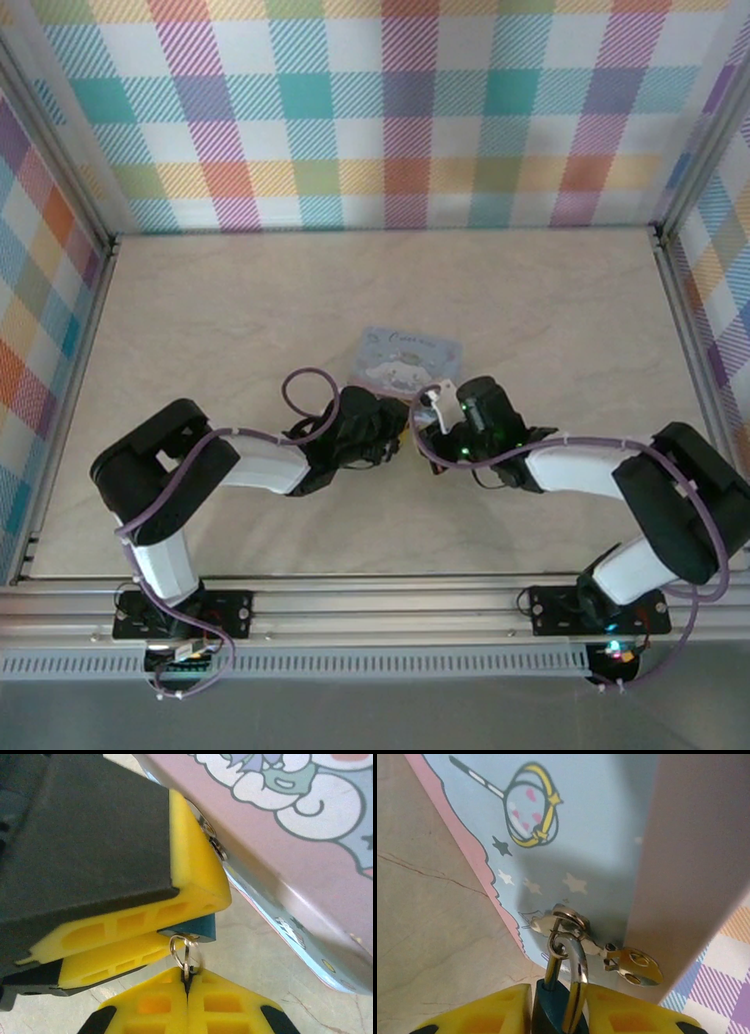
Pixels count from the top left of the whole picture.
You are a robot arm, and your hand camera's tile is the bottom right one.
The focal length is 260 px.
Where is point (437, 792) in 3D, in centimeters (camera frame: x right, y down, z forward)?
(-3.3, -2.6, 6.5)

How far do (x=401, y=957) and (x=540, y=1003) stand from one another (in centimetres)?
4.7

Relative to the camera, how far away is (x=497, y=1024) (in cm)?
6.5

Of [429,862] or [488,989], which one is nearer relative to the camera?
[429,862]

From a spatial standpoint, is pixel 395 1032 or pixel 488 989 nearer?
pixel 395 1032

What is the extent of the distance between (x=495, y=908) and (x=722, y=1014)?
25.25 inches

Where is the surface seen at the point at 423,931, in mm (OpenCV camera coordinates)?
(-46, 12, 82)

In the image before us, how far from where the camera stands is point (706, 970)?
602mm

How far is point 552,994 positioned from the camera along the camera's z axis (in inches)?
3.26

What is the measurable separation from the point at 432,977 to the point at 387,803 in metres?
0.063

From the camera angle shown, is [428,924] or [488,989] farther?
[488,989]

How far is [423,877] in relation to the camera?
0.075 metres

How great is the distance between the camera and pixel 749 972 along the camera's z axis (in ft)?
1.907

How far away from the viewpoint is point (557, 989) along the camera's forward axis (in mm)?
85

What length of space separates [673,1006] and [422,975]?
2.058 ft

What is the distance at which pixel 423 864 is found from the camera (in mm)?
74

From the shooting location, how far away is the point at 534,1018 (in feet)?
0.276
